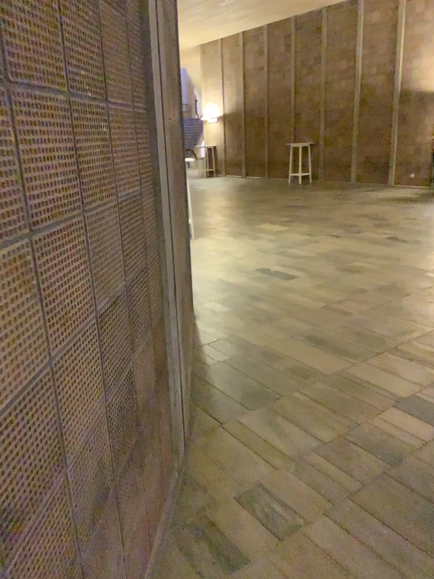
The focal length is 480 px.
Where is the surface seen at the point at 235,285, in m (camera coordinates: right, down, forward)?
(0.19, 0.02, 4.80)

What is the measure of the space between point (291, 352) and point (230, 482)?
1.38 m

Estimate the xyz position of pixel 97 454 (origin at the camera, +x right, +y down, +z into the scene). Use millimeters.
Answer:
(-294, 424, 1188)

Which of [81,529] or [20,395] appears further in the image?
[81,529]

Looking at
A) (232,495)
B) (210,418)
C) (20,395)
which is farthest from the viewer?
(210,418)

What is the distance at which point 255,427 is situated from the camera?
8.32 feet

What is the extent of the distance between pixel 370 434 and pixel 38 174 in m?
2.13

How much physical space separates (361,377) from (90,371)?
224cm

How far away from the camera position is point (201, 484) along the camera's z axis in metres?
2.13

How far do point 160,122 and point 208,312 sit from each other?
8.32 feet

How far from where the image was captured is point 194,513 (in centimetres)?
197

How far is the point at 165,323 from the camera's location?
6.36 feet

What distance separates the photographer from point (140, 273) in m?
1.58

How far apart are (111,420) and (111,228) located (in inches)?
20.4

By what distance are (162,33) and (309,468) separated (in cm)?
193

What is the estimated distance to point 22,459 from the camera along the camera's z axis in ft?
2.74

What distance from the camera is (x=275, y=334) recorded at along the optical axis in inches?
145

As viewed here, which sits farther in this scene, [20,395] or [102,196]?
[102,196]

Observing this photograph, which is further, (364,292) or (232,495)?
(364,292)

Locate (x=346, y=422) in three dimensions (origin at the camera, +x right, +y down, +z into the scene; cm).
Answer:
(69, 74, 254)

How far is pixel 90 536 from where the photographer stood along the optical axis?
46.3 inches

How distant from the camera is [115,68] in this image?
52.1 inches

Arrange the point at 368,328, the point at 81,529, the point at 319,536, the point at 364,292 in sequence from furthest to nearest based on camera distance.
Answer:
the point at 364,292, the point at 368,328, the point at 319,536, the point at 81,529
